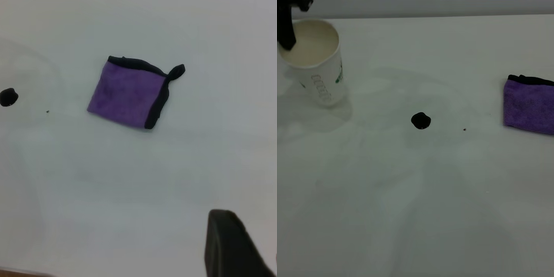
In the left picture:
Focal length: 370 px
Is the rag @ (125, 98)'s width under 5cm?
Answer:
nope
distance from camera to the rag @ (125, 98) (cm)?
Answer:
58.9cm
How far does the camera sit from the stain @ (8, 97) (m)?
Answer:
0.610m
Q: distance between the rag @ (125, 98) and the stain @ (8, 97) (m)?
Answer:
0.193m
